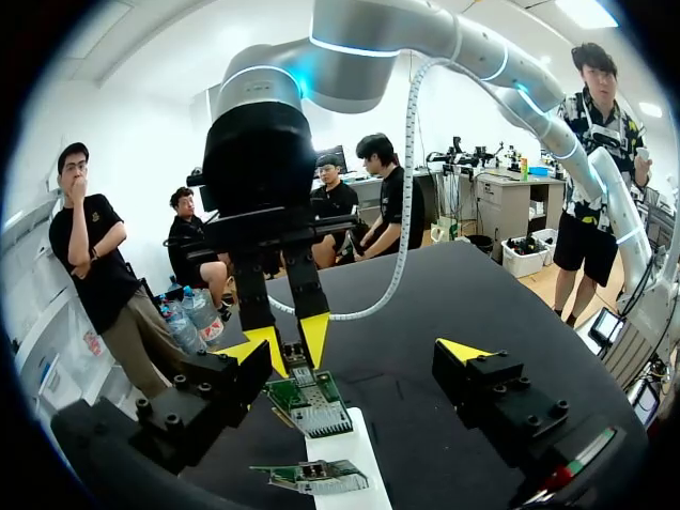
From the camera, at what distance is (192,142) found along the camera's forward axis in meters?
2.34

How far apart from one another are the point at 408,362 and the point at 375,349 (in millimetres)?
63

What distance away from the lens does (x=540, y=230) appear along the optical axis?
1612 mm

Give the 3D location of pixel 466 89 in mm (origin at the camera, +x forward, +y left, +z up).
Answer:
(2038, -1653, 2243)

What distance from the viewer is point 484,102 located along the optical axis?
205.0 cm

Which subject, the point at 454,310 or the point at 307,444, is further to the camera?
the point at 454,310

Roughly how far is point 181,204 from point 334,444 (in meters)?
1.81

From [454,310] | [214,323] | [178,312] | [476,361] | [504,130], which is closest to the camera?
[476,361]

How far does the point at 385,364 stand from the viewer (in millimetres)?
316

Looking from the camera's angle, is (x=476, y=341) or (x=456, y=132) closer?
(x=476, y=341)

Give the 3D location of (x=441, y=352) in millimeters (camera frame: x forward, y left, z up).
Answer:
(91, -47, -46)

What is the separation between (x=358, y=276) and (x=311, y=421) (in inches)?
16.22

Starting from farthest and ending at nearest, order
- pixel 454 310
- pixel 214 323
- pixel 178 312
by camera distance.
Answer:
pixel 214 323 > pixel 178 312 > pixel 454 310

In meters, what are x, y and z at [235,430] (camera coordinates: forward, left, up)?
(0.231, 0.159, -0.258)

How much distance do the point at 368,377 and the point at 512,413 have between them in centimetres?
29.6

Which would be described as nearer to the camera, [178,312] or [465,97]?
[178,312]

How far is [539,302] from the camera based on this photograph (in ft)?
1.04

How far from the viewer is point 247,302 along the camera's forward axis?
0.14 m

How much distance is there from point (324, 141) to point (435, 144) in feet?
4.62

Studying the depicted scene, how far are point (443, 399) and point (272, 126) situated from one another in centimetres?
33.8

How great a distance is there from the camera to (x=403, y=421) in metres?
0.22

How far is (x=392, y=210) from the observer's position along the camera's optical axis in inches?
43.92

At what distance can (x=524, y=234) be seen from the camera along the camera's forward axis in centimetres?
153.7
